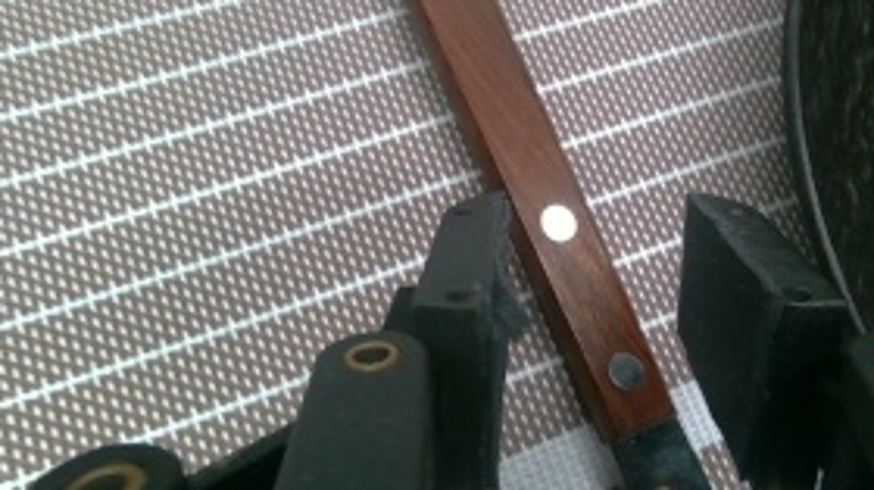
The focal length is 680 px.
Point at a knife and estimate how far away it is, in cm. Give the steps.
Position in the image: (510, 138)
Edge pixels: (541, 301), (612, 269)
Size in pixels = √((612 − 541)² + (301 − 269)²) = 78 px
Actual size ≈ 1.3 cm
Distance from the camera = focal length × actual size / size in pixels = 680 × 1.3 / 78 = 11.3 cm
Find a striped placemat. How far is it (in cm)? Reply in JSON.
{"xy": [207, 166], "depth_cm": 12.3}
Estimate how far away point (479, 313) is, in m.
0.073
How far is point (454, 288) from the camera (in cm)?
7.7
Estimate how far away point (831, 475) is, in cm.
7.2
